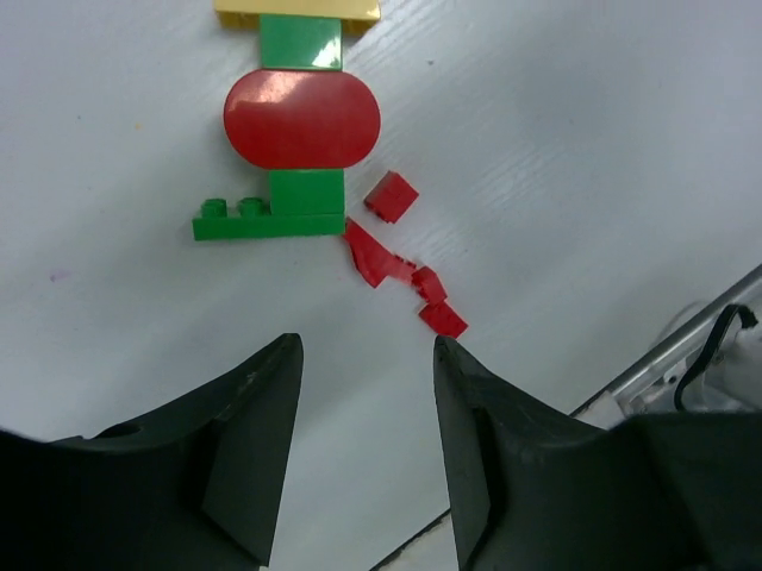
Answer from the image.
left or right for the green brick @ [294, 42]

I'd say left.

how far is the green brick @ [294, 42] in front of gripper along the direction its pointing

About 10.3 cm.

